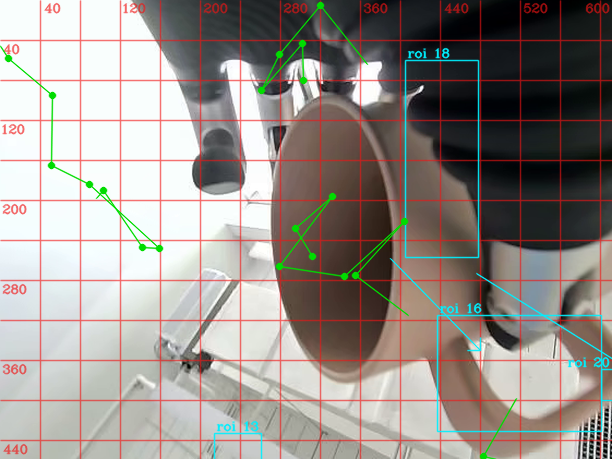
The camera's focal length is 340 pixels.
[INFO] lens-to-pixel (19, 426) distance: 1.26m.
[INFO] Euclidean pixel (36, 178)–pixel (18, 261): 0.31m.
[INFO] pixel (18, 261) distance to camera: 1.29m.
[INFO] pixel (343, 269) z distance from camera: 0.15m.
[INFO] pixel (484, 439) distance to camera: 0.10m.
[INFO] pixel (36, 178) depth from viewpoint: 1.36m.
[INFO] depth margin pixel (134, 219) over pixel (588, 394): 1.56m.
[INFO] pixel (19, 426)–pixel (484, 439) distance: 1.73m.
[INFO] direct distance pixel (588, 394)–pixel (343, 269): 0.09m.
